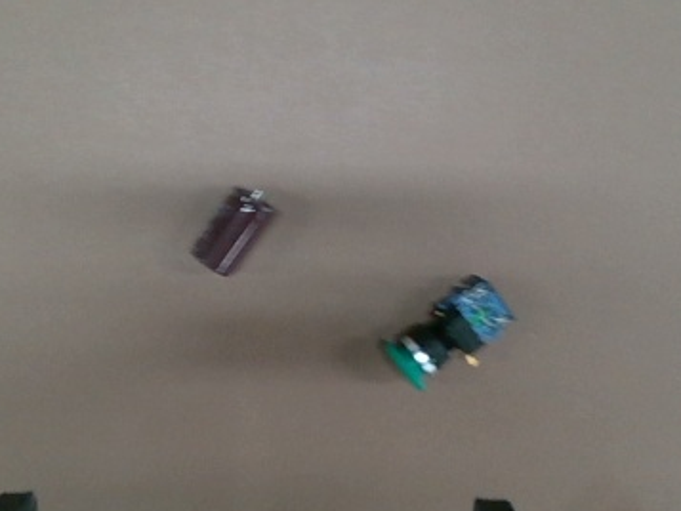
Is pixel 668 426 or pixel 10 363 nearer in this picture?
pixel 10 363

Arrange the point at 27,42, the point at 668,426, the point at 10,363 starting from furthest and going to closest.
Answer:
the point at 668,426, the point at 10,363, the point at 27,42

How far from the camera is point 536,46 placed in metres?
0.470

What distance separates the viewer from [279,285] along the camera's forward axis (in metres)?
0.482

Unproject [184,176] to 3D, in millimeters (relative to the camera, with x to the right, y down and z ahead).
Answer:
(-100, -51, 467)

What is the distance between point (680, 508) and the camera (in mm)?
530

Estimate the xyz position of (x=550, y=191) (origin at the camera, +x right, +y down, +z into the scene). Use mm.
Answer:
(136, -42, 486)

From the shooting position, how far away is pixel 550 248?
19.37 inches

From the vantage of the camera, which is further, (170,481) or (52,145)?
(170,481)

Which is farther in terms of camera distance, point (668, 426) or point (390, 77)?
point (668, 426)

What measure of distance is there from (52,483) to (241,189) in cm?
24.0

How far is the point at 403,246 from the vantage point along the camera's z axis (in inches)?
19.07

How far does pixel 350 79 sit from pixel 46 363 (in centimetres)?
27.1

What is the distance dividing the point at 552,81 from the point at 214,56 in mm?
214

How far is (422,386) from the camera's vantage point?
0.472 m

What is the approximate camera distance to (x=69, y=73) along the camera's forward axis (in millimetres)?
452

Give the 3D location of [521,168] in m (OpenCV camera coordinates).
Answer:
(0.117, -0.056, 0.482)

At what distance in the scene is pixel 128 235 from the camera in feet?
1.542

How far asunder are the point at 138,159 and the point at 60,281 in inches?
3.74

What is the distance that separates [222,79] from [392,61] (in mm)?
107

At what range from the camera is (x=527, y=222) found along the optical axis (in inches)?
19.20

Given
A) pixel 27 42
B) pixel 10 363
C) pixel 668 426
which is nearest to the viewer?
pixel 27 42

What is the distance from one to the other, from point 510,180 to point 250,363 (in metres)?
0.208
